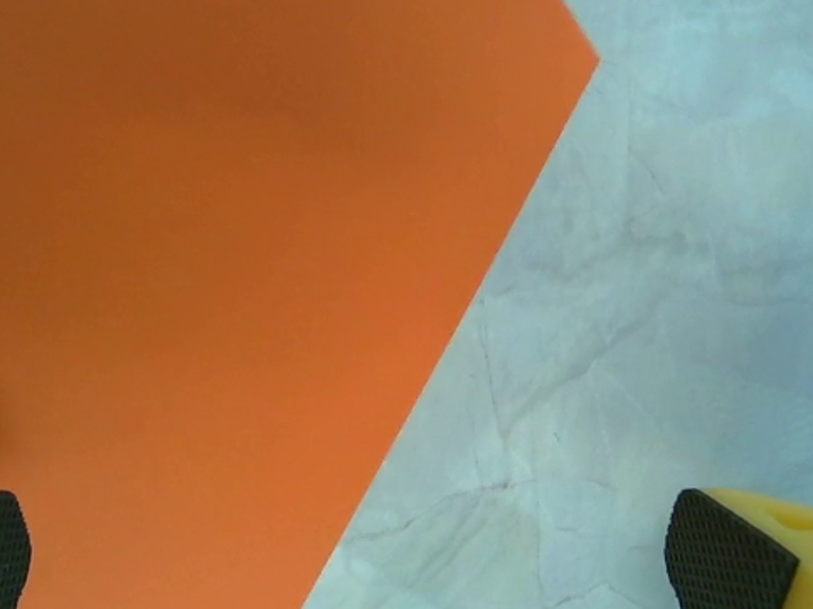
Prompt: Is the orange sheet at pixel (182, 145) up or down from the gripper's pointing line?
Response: It's up.

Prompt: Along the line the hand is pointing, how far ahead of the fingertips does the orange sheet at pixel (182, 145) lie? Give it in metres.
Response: I'd say 0.041 m.

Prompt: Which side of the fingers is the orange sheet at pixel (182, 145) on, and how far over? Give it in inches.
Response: I'd say 1.1 in left.

